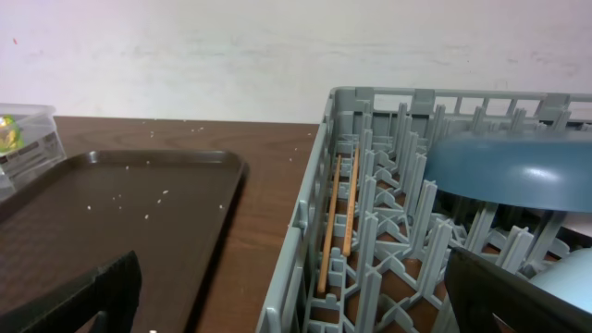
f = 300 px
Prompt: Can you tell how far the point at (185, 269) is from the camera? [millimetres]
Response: 306 millimetres

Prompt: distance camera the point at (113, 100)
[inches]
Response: 26.2 inches

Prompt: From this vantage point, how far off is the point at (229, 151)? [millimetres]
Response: 494 millimetres

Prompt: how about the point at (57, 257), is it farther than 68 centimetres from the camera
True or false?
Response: False

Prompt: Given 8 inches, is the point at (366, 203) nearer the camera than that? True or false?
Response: False

